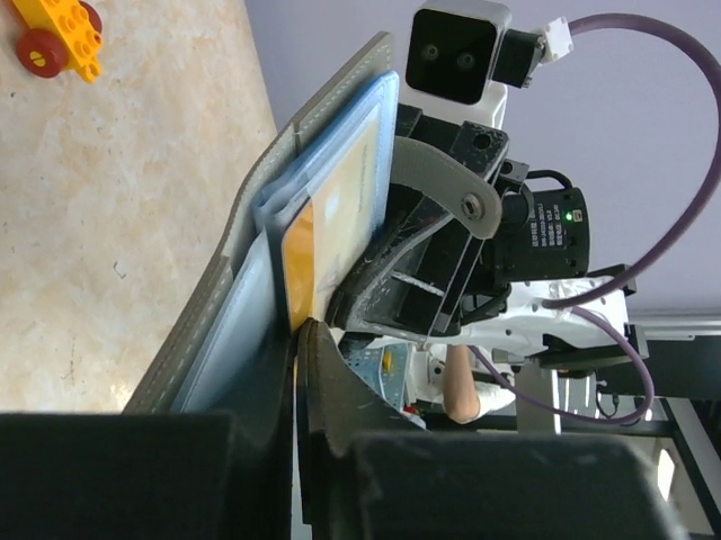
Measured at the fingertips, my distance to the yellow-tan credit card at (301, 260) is 3.5 cm.
